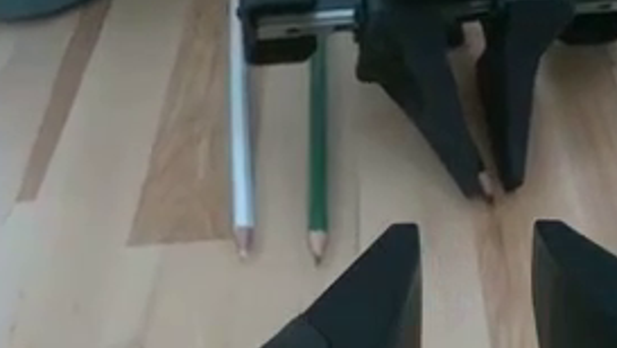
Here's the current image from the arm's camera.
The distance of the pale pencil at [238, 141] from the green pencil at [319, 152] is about 3.7 cm.
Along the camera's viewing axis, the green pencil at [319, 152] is 31.6 cm out.
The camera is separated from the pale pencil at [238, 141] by 32.6 cm.
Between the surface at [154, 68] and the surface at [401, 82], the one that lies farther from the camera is the surface at [154, 68].
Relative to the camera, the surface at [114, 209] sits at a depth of 31.3 cm.
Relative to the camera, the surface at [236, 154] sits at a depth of 32.1 cm.
